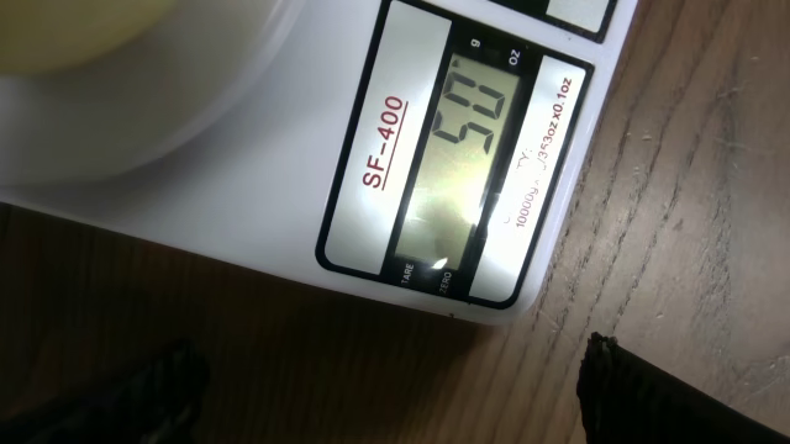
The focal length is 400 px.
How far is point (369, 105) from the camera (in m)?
0.096
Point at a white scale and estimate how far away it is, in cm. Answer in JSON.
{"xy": [377, 183], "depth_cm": 9.9}
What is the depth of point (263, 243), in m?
0.099
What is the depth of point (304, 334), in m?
0.126
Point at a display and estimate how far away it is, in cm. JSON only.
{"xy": [478, 91], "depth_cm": 10.0}
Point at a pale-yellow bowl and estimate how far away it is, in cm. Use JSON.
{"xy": [58, 32], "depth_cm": 7.4}
